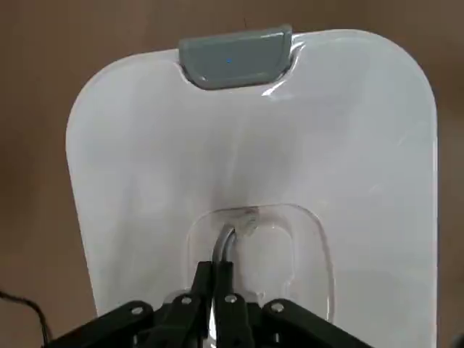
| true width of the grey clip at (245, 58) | 28 mm. |
